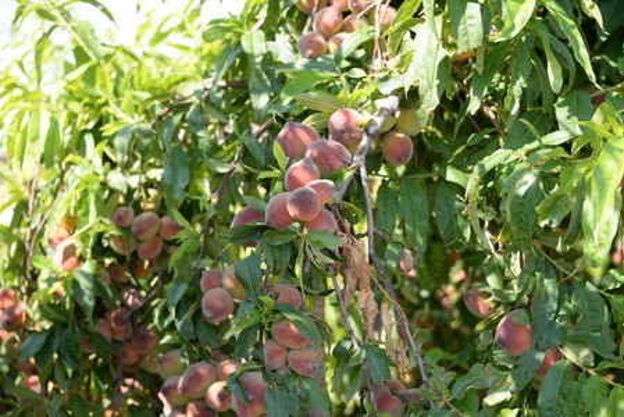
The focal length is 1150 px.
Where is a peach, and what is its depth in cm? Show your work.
Pixel: (513, 335)
Edges: (507, 313), (519, 355)
Size in pixels = √((519 − 507)² + (355 − 313)²) = 44 px
Physical size ≈ 6.0 cm
Distance from the camera = focal length × physical size ÷ size in pixels = 1150 × 6.0 ÷ 44 = 156.8 cm
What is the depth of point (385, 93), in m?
1.61
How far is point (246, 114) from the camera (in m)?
2.08
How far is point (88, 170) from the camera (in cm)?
204.5
